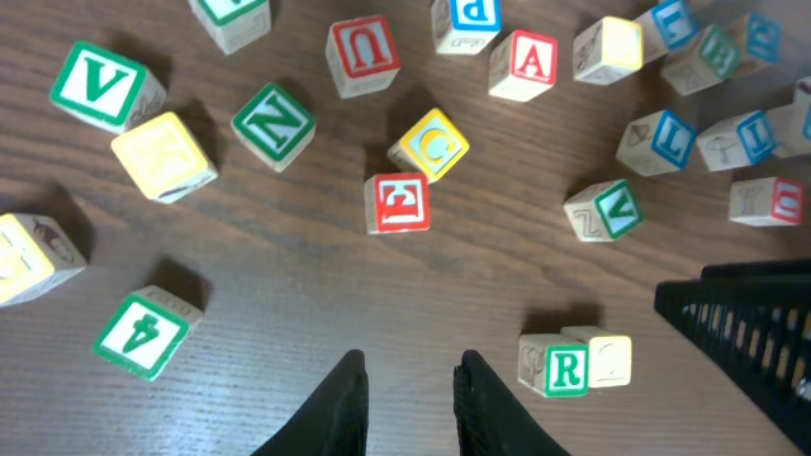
Which way, right or left, is the wrong direction to pan the camera to centre the pale yellow-faced cube at (159, 152)?
right

Which way, right or left, should the view swing so the shot moves off the pale yellow-faced cube at (159, 152) and onto the yellow cube at (426, 152)?
right

